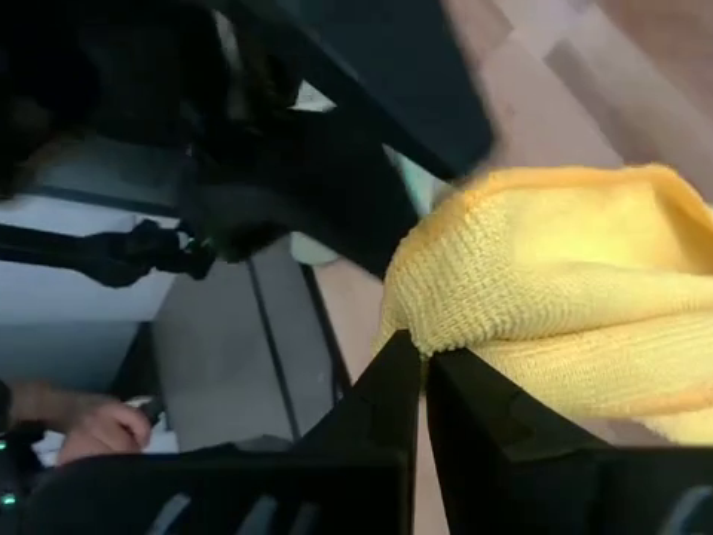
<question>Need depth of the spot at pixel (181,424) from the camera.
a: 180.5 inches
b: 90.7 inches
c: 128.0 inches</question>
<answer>c</answer>
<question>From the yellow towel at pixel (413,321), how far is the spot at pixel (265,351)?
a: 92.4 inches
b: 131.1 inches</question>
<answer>a</answer>
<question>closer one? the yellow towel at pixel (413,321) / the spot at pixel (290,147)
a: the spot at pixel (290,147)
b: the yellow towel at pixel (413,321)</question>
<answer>b</answer>
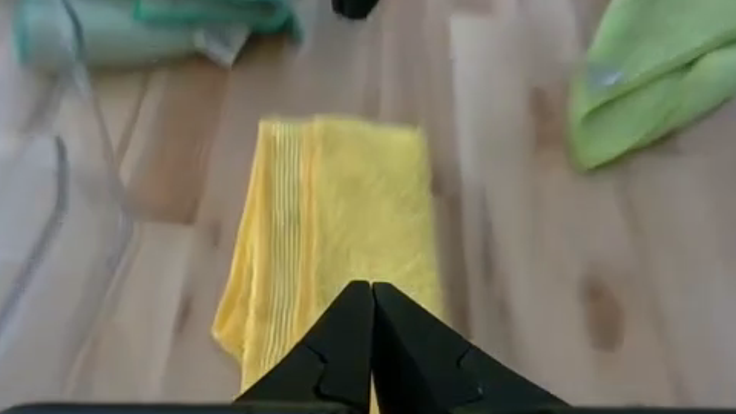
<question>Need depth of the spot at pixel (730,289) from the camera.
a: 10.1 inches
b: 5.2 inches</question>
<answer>a</answer>
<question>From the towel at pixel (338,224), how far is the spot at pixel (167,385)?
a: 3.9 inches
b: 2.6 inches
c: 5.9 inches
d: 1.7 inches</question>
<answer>a</answer>
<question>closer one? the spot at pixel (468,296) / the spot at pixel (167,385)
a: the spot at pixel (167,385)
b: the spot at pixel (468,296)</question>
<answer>a</answer>
